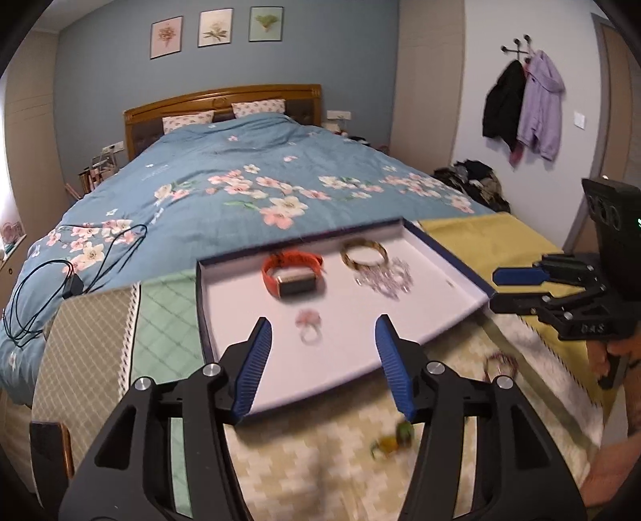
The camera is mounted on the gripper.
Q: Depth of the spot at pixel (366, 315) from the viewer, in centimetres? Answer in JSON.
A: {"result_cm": 24.2}
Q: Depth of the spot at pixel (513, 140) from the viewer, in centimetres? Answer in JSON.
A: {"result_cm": 106.8}
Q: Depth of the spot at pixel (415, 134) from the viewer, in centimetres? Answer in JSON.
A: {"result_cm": 206.7}
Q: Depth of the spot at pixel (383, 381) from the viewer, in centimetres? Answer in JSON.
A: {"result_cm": 18.3}
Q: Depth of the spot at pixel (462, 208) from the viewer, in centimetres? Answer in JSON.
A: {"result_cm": 70.7}
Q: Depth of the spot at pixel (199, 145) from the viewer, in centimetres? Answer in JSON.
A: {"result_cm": 123.5}
